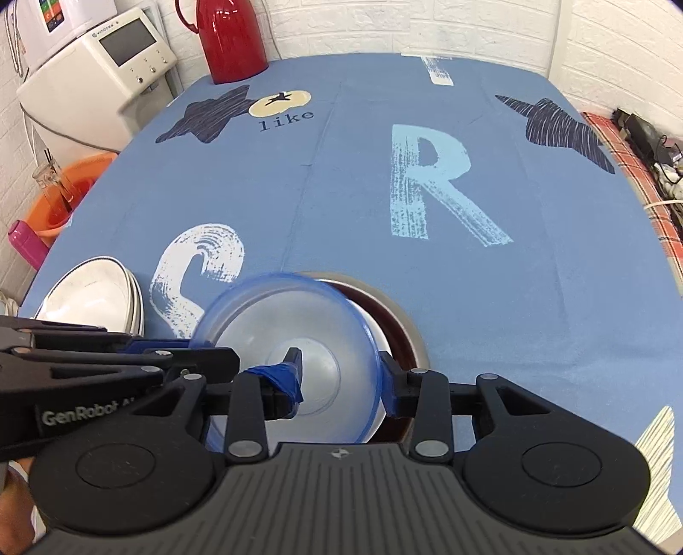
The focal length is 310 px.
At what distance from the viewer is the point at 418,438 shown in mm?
61

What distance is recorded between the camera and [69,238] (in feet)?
1.176

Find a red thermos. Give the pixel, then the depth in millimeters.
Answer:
(232, 37), 514 millimeters

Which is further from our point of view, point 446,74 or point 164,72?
point 164,72

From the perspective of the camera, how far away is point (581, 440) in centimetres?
4.8

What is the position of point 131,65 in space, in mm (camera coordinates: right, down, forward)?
(-485, -495, 492)

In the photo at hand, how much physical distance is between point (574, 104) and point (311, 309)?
89.6cm

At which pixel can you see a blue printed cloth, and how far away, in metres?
(470, 298), 0.244 metres

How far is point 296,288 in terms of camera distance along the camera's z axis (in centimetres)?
15.7

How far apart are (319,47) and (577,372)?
2.602 feet

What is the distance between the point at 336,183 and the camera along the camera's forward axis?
0.335 meters

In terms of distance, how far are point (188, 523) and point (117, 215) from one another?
45.8 centimetres

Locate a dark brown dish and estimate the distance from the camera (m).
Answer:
[399, 325], 0.189 m

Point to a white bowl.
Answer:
[377, 335]

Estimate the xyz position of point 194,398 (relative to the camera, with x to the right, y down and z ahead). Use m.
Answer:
(-0.039, 0.032, 0.075)

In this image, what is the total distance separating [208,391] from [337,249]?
21.1cm

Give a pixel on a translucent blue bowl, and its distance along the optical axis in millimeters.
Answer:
(300, 308), 159 millimeters

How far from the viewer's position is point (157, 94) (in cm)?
66.0

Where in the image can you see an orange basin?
[47,217]

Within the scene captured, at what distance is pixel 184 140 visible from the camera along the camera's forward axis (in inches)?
17.73

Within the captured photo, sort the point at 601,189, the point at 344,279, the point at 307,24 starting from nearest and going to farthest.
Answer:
the point at 344,279 < the point at 601,189 < the point at 307,24

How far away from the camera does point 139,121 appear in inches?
24.73

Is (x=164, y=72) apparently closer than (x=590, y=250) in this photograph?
No
